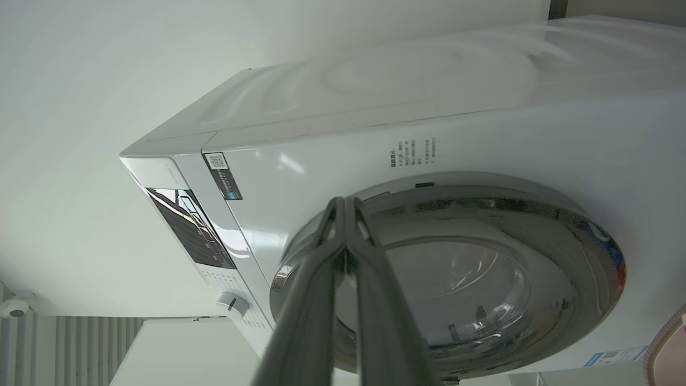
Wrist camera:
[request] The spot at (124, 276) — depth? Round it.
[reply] about 150 cm
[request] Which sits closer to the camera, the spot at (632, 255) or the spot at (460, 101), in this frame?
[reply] the spot at (460, 101)
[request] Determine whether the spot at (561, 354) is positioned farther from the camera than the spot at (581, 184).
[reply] yes
